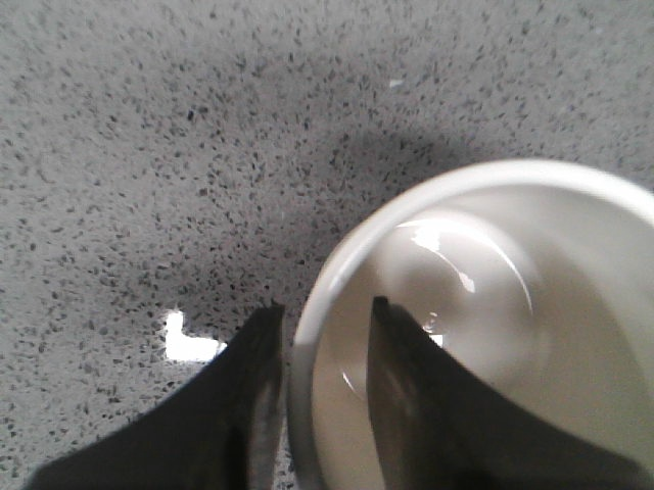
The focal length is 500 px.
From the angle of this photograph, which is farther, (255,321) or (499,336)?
(499,336)

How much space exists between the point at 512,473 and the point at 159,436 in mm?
45

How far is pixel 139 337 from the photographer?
0.180 metres

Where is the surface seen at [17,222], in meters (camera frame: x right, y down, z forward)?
(-0.111, 0.000, 0.181)

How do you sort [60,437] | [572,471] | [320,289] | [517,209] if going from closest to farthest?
[572,471] → [320,289] → [517,209] → [60,437]

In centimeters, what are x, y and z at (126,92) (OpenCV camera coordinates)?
(-7.3, -4.7, 18.4)

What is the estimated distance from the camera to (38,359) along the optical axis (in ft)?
0.586

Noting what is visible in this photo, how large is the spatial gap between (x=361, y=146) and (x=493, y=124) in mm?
50

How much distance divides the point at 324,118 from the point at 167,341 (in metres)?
0.099

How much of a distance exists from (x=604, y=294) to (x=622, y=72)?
0.101m

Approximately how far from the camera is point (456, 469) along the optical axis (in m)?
0.066

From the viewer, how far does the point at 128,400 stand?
0.587 feet

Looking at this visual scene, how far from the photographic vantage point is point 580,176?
0.099 meters

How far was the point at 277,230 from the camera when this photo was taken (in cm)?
18.3

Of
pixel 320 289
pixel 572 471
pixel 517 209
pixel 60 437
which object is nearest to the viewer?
pixel 572 471

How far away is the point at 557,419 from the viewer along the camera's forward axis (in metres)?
0.151

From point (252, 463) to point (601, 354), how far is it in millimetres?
105

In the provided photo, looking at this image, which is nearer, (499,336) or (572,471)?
(572,471)

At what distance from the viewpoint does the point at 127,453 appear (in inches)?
2.52

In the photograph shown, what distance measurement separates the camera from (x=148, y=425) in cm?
7.1

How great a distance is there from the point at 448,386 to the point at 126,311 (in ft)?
0.446

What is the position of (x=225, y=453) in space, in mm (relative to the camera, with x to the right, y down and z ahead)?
(-14, 32, 70)

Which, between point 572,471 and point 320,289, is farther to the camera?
point 320,289
